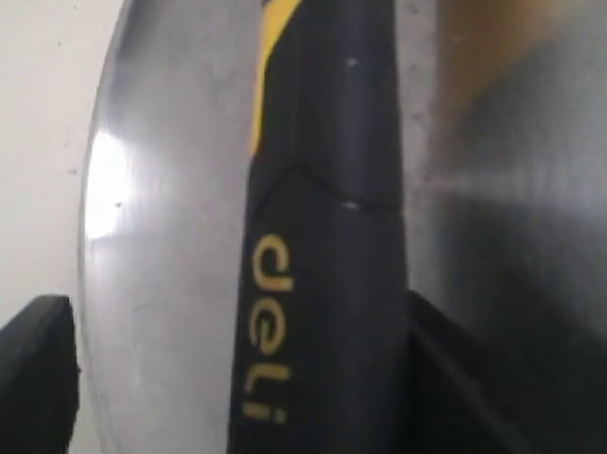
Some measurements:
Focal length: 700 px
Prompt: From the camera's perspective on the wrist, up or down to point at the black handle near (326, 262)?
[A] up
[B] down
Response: A

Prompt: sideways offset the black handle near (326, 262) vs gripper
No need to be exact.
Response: right: 13 millimetres

